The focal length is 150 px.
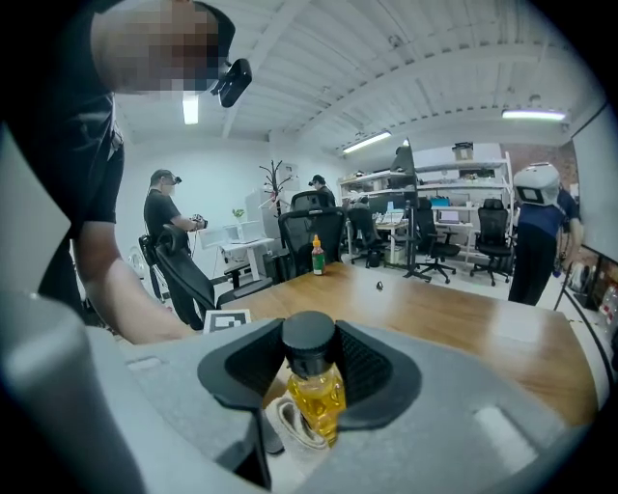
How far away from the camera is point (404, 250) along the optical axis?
2.650 metres

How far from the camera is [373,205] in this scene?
294.6 centimetres

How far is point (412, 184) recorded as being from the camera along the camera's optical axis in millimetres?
1248

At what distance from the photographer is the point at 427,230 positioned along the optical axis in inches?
71.82

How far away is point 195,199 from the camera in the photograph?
2.031 m

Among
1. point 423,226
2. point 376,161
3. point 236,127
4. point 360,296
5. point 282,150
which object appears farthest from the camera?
point 376,161

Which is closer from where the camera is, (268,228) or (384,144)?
(268,228)

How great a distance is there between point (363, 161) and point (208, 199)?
4184mm

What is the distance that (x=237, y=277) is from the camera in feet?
3.932

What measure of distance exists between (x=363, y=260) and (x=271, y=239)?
1.946 meters

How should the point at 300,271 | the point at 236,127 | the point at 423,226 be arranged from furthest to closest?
the point at 236,127
the point at 423,226
the point at 300,271

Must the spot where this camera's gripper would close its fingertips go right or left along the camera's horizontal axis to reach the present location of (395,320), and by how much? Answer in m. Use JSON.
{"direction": "right", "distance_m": 0.223}

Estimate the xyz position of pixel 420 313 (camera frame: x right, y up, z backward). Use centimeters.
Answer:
(29.6, -17.8, -32.2)

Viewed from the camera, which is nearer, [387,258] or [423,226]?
[423,226]

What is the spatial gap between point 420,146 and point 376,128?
125.9 centimetres

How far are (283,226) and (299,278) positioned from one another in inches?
20.01

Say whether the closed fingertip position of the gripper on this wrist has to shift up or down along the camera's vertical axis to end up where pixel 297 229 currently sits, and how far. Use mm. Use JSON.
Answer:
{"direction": "up", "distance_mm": 185}

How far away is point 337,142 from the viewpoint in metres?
3.357

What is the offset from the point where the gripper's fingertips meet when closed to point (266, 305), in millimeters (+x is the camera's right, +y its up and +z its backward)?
(-142, -144, -359)

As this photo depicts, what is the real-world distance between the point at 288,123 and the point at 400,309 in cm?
341.6

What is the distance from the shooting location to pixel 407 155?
1.189 m

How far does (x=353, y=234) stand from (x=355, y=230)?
0.179 m

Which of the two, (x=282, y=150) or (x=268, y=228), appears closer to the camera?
(x=268, y=228)

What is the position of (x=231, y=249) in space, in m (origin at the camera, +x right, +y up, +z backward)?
(-0.867, -0.023, -1.473)

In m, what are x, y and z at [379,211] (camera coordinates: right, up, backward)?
(1.430, 0.750, -2.873)

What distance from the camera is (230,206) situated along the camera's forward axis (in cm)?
238.3

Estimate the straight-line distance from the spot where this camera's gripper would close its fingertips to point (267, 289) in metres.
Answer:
0.510
